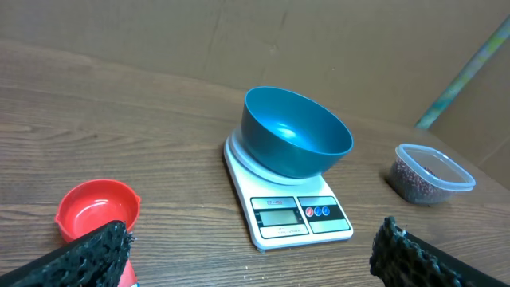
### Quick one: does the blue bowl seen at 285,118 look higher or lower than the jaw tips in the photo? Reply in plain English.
In the photo, the blue bowl seen at 285,118 appears higher than the jaw tips.

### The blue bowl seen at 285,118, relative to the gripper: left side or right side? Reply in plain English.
Confirmed: right.

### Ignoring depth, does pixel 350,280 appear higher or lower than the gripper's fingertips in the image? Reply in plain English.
Pixel 350,280 is lower in the image.

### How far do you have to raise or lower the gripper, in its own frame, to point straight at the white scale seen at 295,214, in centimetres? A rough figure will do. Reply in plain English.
The gripper should go 16 centimeters down.

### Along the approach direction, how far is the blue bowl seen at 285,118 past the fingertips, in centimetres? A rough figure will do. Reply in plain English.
About 35 centimeters along the axis.

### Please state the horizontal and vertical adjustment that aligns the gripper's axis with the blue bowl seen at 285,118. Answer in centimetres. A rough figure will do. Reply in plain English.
Move the gripper 5 centimeters right and 9 centimeters down.

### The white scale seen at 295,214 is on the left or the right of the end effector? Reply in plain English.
Right.

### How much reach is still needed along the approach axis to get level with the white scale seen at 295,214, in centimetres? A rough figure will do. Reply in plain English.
19 centimeters in the pointing direction.

